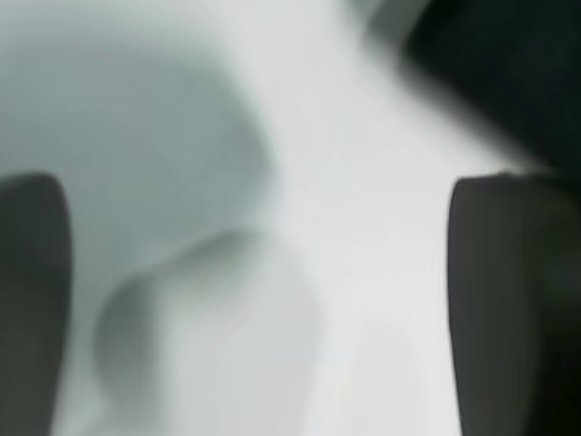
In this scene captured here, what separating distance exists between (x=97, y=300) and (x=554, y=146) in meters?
0.105

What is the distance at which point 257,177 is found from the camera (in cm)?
16.3

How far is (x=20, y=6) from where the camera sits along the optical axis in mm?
149

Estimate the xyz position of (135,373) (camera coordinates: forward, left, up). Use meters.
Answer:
(0.156, 0.030, -0.030)

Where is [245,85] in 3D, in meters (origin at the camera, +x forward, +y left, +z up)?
(0.162, 0.009, 0.026)

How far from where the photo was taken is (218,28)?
16.1 cm

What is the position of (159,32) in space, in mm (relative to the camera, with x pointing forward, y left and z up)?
(157, 25, 35)

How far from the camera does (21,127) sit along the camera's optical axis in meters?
0.149

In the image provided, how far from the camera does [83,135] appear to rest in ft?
0.502

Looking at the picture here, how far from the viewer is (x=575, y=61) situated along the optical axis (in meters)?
0.189

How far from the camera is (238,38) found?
0.162 metres

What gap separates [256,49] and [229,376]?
0.064m

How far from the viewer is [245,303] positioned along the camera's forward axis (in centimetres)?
16.1

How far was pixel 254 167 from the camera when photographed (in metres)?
0.162
